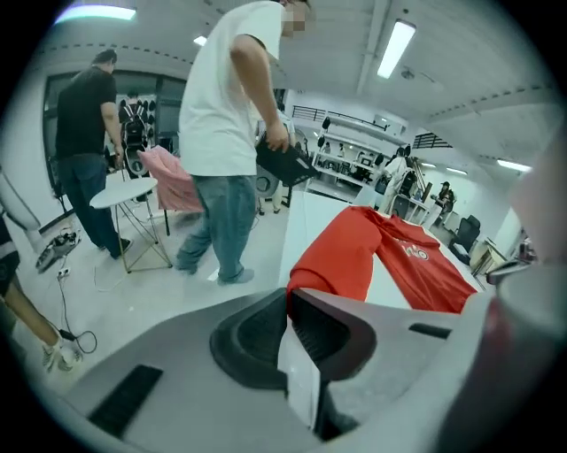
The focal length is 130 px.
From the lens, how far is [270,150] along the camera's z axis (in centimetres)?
59.9

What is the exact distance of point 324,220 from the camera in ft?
1.21

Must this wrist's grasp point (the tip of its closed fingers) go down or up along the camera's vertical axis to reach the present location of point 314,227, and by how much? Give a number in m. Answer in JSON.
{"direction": "up", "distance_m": 0.042}

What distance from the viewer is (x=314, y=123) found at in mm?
7257

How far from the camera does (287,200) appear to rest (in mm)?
2264

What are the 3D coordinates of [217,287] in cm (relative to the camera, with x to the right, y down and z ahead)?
(-51.7, 49.1, 88.6)

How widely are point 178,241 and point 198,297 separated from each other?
2.283 ft

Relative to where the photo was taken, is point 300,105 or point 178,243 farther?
point 300,105

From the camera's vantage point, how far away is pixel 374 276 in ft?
0.71

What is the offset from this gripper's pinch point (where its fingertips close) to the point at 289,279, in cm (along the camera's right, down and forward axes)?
(-0.4, 2.7, 7.2)

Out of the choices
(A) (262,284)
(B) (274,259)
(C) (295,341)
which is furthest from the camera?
(B) (274,259)

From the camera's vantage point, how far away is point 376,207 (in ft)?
6.61

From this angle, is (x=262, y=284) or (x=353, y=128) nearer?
(x=262, y=284)

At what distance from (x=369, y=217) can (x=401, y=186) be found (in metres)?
1.98

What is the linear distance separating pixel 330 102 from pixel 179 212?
9.53 m

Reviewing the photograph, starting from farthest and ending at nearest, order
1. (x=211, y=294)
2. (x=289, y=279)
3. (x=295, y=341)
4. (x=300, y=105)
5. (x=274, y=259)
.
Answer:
(x=300, y=105)
(x=274, y=259)
(x=211, y=294)
(x=289, y=279)
(x=295, y=341)

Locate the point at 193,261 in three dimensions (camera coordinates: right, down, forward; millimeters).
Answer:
(-693, 288, 865)

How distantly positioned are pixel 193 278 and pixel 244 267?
43.4 cm

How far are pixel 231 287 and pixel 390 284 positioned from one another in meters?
1.02

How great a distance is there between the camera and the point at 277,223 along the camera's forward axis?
181.3cm

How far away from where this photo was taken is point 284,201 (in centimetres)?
236.4

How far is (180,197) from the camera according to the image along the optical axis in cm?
107.2

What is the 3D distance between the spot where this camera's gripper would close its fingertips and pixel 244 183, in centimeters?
49.3

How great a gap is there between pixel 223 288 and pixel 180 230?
910 mm

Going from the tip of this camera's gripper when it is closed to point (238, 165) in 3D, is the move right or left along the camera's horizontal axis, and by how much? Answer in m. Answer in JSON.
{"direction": "left", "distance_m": 0.189}

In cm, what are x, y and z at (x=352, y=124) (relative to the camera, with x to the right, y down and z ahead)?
(144.5, -217.4, 235.8)
